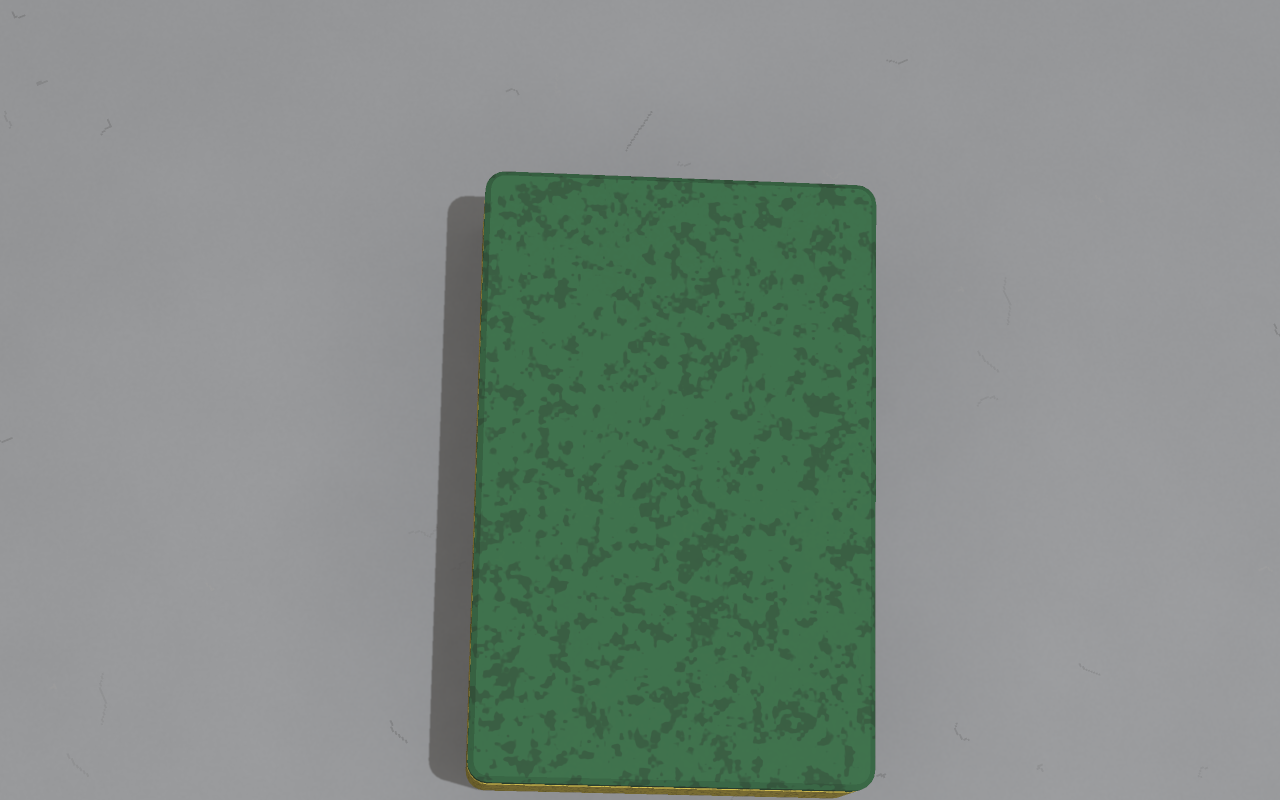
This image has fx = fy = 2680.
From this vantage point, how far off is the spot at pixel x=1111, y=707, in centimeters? Approx. 49.5 centimetres.
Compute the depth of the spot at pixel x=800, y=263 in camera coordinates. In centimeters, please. Approx. 47.5 centimetres.
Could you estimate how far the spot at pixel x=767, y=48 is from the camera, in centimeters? Approx. 51.5 centimetres.
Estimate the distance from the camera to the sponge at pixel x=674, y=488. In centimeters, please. Approx. 46.5 centimetres.
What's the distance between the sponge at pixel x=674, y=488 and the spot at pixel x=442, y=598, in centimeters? Approx. 5.3 centimetres.
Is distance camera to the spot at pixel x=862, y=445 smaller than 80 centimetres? Yes.
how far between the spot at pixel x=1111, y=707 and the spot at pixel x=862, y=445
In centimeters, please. Approx. 7.3 centimetres.
